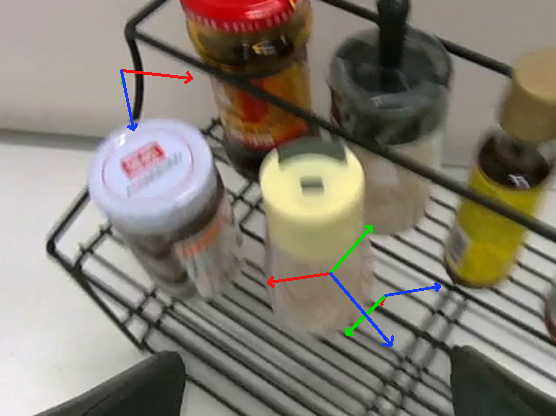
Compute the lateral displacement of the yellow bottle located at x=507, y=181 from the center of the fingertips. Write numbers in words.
Right: three inches
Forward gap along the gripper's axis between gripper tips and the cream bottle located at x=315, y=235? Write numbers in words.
Four inches
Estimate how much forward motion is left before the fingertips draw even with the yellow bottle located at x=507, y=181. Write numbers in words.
Four inches
